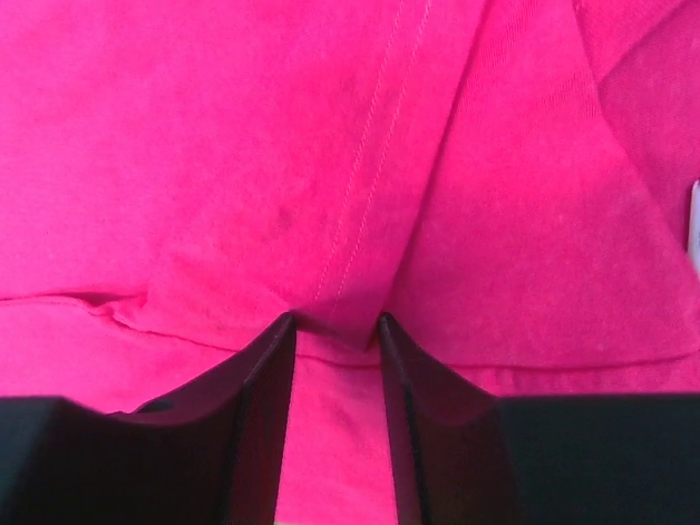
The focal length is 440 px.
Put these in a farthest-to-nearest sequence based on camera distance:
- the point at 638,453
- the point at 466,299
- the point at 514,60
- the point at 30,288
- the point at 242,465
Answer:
the point at 30,288 > the point at 466,299 > the point at 514,60 > the point at 242,465 > the point at 638,453

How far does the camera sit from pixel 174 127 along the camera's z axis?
0.162 meters

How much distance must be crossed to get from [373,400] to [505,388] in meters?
0.047

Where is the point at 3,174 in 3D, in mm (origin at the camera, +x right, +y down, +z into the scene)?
(-155, -39, 195)

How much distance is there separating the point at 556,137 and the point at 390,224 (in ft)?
0.172

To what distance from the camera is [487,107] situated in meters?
0.122

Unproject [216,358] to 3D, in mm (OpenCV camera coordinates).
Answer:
(-54, 39, 176)

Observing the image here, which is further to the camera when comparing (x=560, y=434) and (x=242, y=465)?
(x=242, y=465)

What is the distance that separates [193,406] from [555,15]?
124 mm

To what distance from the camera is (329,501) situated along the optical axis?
0.564 ft

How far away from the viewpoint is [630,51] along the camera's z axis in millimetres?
112

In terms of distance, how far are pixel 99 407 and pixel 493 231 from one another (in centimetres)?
20.5

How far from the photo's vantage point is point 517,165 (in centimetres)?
12.4

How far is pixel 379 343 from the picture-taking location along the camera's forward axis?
147 millimetres

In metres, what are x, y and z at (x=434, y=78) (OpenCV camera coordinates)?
(0.023, -0.051, 0.122)

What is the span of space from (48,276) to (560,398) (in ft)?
0.766

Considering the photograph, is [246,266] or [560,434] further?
[246,266]

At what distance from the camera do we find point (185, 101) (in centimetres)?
15.7

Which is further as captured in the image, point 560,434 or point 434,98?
point 434,98

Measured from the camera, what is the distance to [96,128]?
0.173m

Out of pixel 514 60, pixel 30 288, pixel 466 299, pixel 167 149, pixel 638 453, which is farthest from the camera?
pixel 30 288

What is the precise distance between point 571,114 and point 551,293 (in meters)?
0.051

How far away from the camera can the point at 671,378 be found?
0.125m
